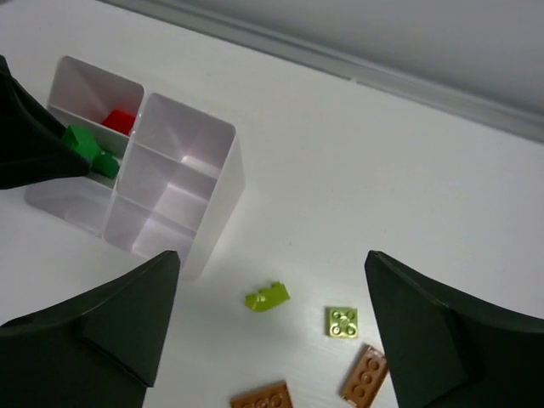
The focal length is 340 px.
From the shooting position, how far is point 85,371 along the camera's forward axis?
7.5 centimetres

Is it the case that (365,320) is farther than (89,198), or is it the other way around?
(89,198)

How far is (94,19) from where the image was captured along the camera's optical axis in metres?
0.49

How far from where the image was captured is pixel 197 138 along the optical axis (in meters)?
0.37

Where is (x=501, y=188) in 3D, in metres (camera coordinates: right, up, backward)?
(0.295, 0.026, -0.437)

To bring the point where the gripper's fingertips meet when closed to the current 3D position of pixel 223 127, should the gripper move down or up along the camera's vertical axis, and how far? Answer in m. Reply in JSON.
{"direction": "up", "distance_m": 0.098}

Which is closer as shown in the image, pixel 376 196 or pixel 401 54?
pixel 376 196

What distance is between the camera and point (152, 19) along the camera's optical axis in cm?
49.7

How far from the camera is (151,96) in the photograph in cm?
31.4

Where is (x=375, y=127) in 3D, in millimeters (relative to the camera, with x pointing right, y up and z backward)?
(133, 110, -456)

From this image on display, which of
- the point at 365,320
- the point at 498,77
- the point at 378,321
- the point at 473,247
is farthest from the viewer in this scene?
the point at 498,77

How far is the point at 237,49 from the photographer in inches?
19.13

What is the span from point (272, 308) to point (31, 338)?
345mm

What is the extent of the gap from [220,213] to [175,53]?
0.28 m

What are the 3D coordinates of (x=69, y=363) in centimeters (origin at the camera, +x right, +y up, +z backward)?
(-4.4, -3.2, -6.9)

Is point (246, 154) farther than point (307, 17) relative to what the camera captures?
No

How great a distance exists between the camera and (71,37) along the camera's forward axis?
1.591 feet

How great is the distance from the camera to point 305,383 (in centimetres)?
36.8

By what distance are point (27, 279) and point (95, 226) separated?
9.6 cm

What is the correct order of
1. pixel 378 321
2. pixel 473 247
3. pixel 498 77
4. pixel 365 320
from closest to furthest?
1. pixel 378 321
2. pixel 365 320
3. pixel 473 247
4. pixel 498 77

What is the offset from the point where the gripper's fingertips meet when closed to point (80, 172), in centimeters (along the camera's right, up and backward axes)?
(-17.7, 5.3, -15.2)

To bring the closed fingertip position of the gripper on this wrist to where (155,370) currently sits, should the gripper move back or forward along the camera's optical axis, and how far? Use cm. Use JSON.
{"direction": "back", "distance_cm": 3.0}

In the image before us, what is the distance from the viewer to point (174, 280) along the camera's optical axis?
0.14m

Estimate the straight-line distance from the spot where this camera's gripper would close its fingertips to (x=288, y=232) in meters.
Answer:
0.27

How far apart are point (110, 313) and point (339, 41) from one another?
0.51 metres

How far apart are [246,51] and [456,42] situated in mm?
283

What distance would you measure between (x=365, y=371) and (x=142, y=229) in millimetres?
306
